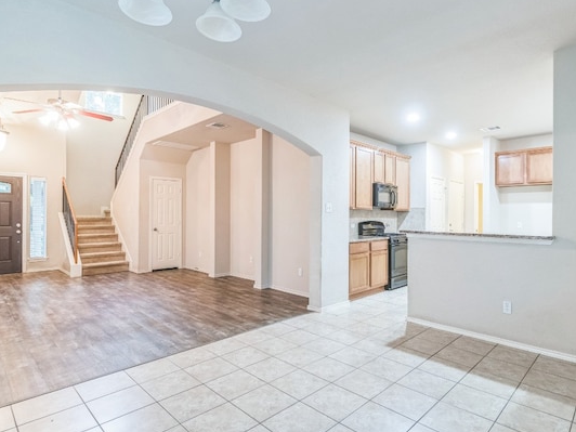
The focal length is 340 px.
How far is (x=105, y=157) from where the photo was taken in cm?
965

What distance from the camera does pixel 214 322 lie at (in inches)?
162

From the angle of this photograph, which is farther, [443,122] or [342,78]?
[443,122]

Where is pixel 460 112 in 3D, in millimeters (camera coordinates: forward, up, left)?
(4760, 1521, -2532)

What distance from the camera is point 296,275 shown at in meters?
5.56

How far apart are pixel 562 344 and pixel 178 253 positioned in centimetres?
743

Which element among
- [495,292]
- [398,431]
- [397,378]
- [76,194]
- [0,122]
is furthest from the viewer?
[76,194]

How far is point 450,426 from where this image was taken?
2.01 meters

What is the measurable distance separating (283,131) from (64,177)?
6.74 metres

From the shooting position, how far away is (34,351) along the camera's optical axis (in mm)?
3365

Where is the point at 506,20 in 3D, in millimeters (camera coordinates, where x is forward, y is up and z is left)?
(2504, 1523, -1697)

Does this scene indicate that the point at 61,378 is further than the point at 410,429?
Yes

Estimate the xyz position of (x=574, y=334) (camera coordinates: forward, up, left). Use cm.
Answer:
(283, -105, -255)

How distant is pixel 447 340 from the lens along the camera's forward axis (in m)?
3.39

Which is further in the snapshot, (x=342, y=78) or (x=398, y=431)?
(x=342, y=78)

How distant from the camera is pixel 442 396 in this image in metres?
2.33

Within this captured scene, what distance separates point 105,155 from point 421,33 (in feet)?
30.4

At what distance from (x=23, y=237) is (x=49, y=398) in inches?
263

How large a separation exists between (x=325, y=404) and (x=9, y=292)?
5.97 m

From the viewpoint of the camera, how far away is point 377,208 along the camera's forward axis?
6.11 m

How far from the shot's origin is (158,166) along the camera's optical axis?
26.2ft

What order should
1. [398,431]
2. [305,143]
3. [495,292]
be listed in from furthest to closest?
1. [305,143]
2. [495,292]
3. [398,431]

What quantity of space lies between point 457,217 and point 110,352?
739cm
